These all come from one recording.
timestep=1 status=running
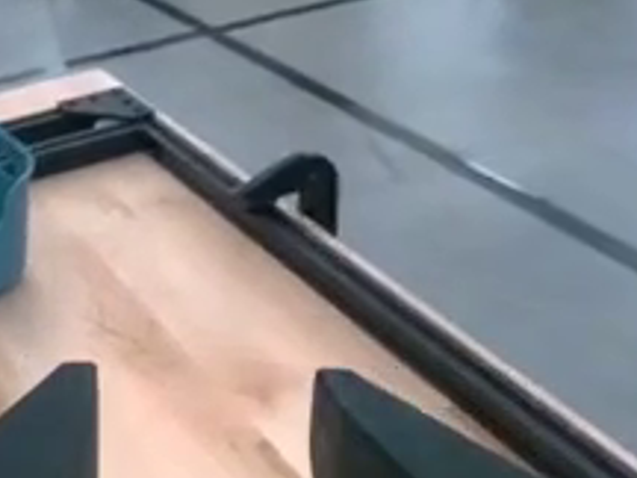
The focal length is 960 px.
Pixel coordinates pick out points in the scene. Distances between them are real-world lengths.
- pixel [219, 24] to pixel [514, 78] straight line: 112 cm.
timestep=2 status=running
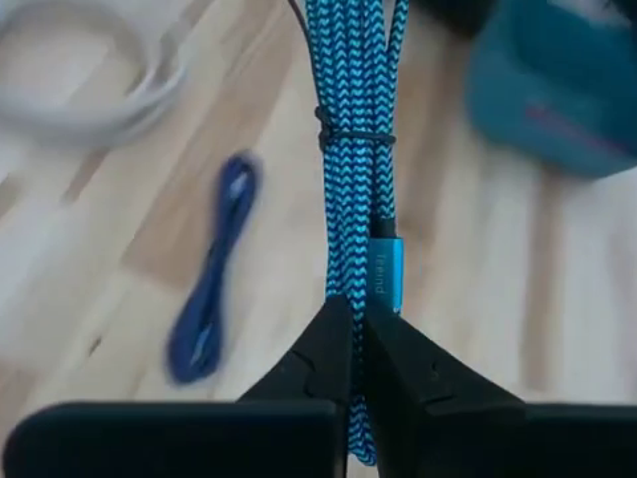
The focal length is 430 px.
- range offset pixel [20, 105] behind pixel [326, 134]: 19 cm.
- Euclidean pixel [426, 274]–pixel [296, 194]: 12 cm.
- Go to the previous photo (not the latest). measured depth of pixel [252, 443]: 47 cm.
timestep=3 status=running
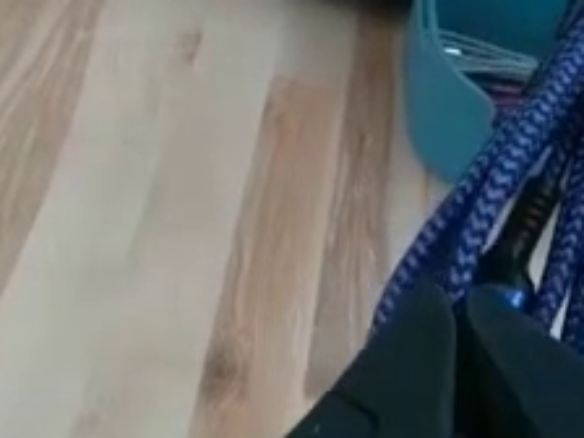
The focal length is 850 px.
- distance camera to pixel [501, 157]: 12 cm.
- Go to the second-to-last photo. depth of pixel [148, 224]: 29 cm.
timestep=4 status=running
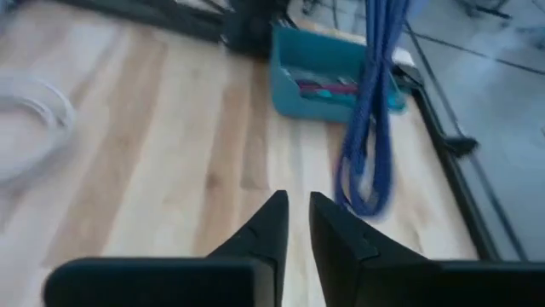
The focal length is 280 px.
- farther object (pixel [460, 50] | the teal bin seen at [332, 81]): Pixel [460, 50].
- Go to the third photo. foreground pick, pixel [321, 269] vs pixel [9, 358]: Pixel [9, 358].
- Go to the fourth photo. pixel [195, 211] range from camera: 32 cm.
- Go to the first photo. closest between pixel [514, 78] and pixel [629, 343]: Pixel [629, 343].
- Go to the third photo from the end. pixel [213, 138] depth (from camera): 33 cm.
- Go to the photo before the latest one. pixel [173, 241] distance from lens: 39 cm.
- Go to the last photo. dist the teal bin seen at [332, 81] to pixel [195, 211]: 35 cm.
